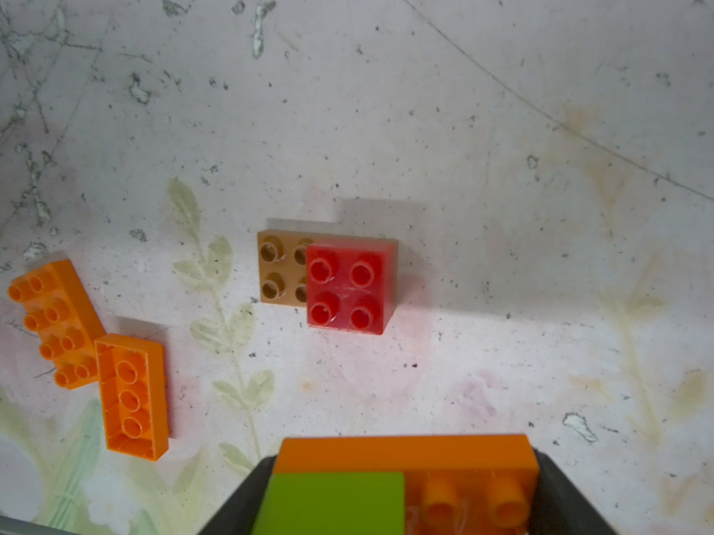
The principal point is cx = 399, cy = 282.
Prompt: Give the red square's coordinates in the camera frame, in mm, with axes x right, y down, z forward.
Response: -19, -3, 133

